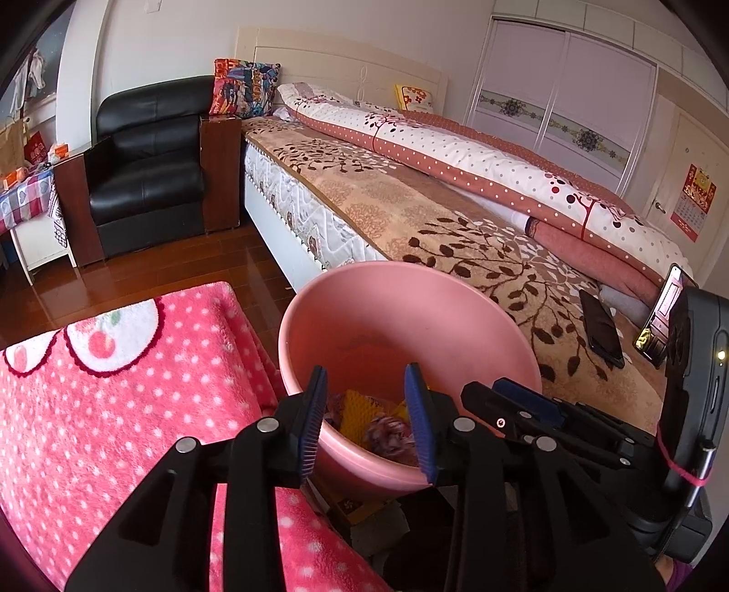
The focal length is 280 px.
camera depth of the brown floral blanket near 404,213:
46 centimeters
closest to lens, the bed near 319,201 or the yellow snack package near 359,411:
the yellow snack package
